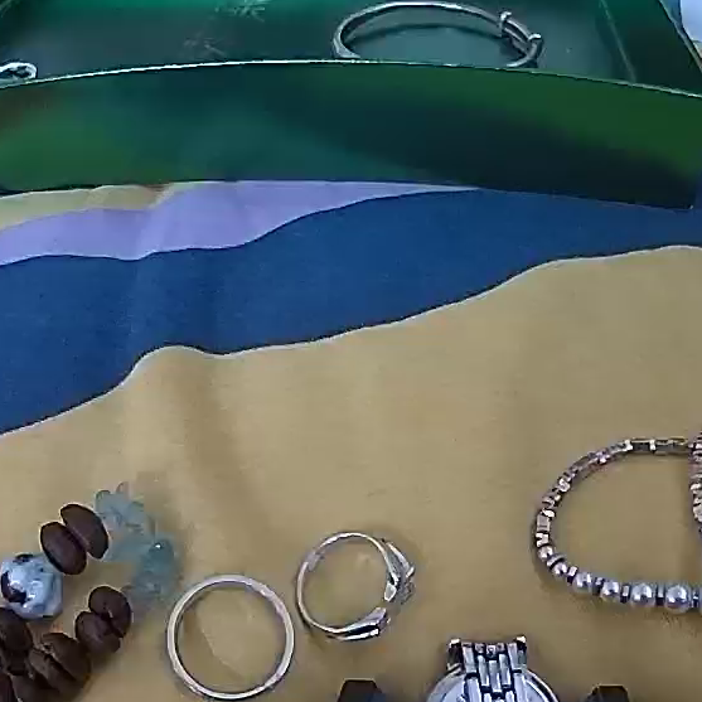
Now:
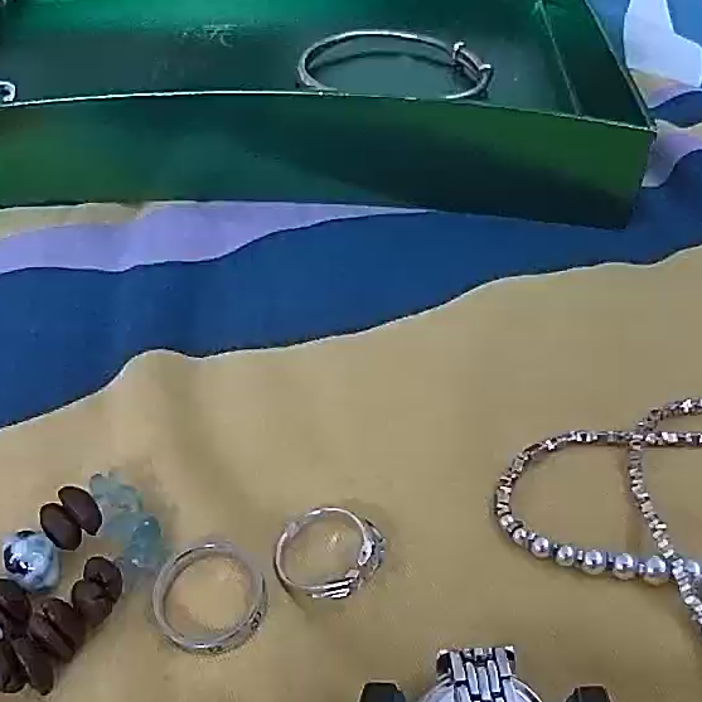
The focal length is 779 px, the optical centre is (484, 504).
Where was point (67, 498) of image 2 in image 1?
[70, 517]
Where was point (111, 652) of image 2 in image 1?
[119, 694]
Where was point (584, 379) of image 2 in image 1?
[644, 378]
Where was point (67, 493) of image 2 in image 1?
[70, 511]
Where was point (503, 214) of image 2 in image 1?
[555, 194]
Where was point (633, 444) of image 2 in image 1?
[697, 454]
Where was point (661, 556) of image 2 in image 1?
out of view
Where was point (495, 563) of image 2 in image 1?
[534, 600]
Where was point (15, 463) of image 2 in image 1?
[19, 471]
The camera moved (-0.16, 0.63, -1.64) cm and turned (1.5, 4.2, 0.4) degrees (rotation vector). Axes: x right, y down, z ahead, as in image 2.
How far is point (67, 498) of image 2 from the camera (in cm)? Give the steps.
Same point in image 1: (70, 517)
Lens distortion: too large to triangulate
Depth by eye ~ 12.7 cm
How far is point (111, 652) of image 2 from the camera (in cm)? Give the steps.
Same point in image 1: (119, 694)
Lens distortion: too large to triangulate
Depth by eye ~ 12.0 cm
